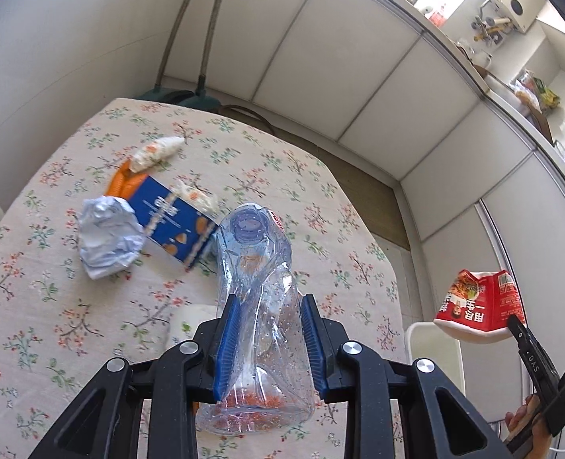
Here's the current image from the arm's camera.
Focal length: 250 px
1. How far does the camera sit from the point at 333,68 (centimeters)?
Approximately 74.8 centimeters.
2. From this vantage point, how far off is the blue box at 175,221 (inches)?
Approximately 9.5 inches.
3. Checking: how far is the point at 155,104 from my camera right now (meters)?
Approximately 0.366 meters.
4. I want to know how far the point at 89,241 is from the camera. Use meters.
Approximately 0.166 meters.
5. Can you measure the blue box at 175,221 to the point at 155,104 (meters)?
Approximately 0.282 meters.
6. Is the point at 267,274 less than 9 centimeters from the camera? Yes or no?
No.
